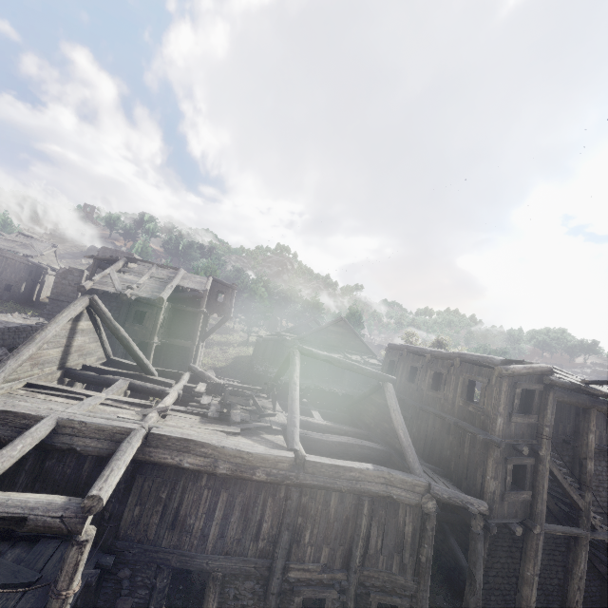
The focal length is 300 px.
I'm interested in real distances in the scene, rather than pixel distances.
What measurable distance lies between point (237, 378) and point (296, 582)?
74.2 ft

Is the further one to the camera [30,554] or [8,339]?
[8,339]

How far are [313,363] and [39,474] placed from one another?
21.9 meters

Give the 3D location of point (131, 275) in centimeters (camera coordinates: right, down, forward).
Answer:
(-1310, -213, 2309)

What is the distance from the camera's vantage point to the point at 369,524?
9.67 metres

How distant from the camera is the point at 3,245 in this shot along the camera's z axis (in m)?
38.6

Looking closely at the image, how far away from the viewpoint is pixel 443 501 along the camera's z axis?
10125 millimetres

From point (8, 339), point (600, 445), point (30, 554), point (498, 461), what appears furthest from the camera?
point (8, 339)

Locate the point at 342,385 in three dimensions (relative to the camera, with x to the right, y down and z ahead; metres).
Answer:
(3.38, 7.13, 26.69)

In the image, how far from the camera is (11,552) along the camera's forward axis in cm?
739

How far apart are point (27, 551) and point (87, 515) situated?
3.30m

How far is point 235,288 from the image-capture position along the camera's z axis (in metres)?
27.5

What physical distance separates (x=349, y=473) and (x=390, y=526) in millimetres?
2239

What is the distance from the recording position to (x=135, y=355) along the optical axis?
1419 centimetres

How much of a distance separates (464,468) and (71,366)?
668 inches

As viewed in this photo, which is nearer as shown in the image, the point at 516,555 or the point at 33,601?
the point at 33,601

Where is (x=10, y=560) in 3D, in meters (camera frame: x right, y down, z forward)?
(-6.94, 6.06, 7.20)

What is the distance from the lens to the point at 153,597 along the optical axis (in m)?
8.19

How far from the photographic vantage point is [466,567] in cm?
1132

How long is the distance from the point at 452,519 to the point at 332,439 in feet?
19.1

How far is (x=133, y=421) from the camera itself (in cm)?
899

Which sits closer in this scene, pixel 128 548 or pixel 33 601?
pixel 33 601

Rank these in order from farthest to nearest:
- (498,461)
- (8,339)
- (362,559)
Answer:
(8,339), (498,461), (362,559)
